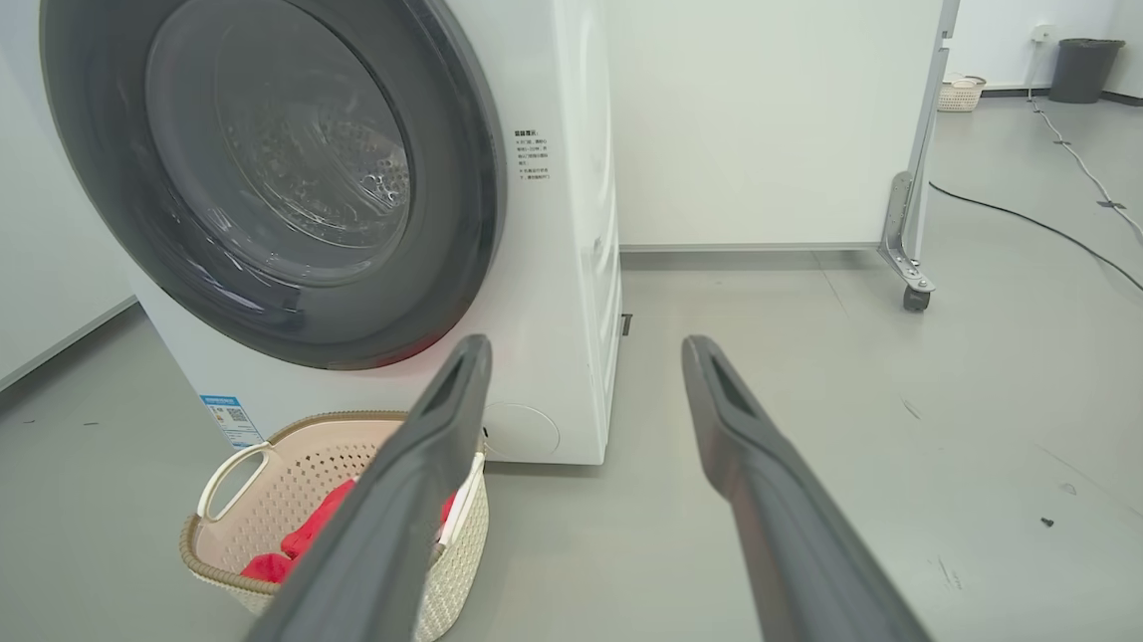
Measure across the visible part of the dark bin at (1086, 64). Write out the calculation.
Real size ≈ 27.5 cm
Edge pixels: (1078, 102), (1092, 39)
Apparent size = √((1092 - 1078)² + (102 - 39)²) = 65 px
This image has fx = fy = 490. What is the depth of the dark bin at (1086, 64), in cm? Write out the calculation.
Depth = focal length × real size / apparent size = 490 × 27.5 / 65 = 207.3 cm
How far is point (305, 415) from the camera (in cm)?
67.8
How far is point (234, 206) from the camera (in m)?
0.555
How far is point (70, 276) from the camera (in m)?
1.062
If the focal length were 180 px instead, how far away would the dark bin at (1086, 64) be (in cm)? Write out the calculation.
Depth = focal length × real size / apparent size = 180 × 27.5 / 65 = 76.2 cm
